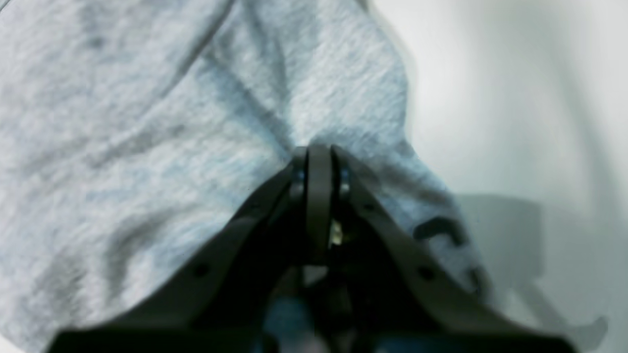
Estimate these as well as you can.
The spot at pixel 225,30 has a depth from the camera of 13.5 cm.
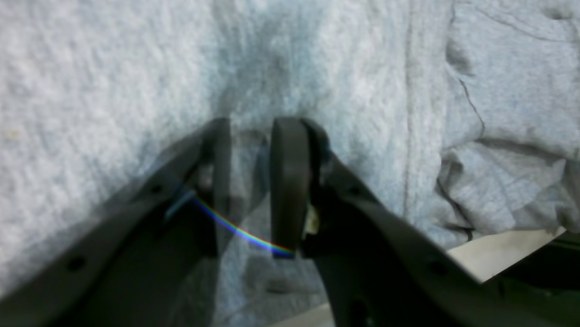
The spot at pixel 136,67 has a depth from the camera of 11.3 cm.
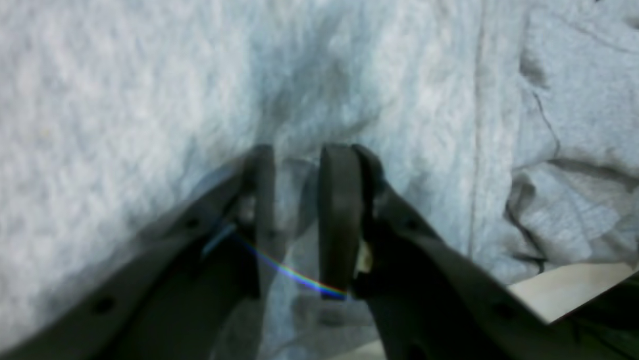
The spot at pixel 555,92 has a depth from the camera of 22.3 cm.
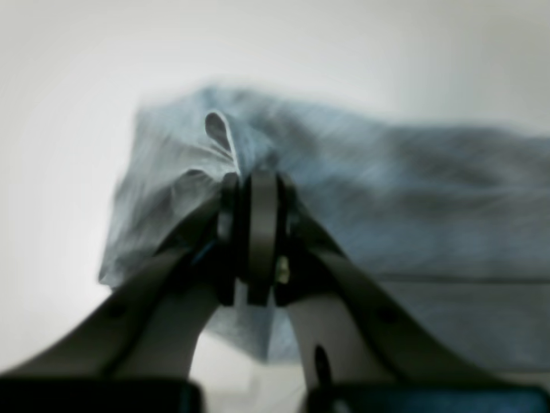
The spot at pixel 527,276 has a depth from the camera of 20.0 cm.
